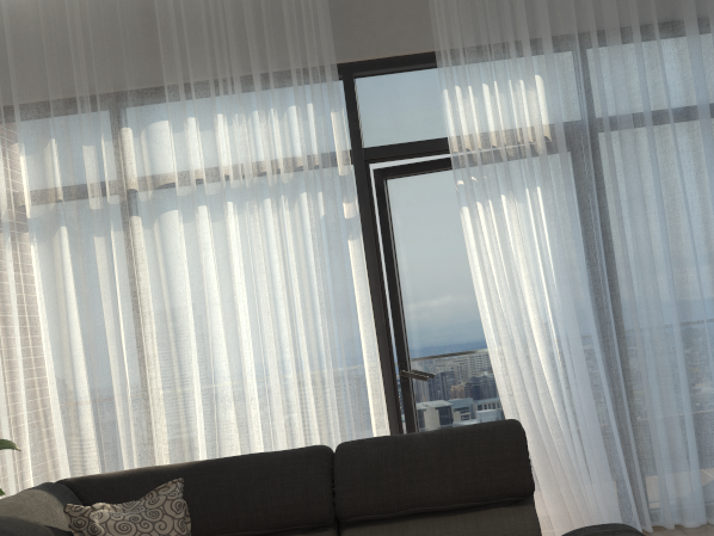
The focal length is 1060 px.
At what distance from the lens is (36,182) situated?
5.24 m

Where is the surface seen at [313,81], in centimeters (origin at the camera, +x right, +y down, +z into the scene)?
(-21, -90, 515)

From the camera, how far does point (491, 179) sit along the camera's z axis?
5.01m

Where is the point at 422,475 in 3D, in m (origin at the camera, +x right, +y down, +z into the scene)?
(0.21, 0.67, 3.41)

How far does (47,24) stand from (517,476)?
3.32 meters

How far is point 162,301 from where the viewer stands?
5162mm

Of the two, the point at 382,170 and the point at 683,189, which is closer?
the point at 683,189

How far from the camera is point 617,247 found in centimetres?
502

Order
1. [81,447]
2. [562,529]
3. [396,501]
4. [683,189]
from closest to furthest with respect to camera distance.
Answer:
[396,501] < [562,529] < [683,189] < [81,447]

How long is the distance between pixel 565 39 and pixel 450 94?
2.01ft

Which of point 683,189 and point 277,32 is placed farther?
point 277,32

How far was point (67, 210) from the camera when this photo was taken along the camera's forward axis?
522 cm

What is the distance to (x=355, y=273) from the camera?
5090mm

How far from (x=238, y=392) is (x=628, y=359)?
1.89 meters

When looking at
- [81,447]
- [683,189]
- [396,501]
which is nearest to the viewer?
[396,501]

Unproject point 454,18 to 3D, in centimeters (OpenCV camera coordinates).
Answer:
(47, -120, 510)

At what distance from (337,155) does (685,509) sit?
93.2 inches

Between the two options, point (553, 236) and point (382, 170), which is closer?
point (553, 236)

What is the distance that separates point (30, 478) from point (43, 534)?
2192mm

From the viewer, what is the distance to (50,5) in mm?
5303

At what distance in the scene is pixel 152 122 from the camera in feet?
17.6

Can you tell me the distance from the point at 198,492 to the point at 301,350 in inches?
70.7

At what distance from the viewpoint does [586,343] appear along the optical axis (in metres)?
4.97
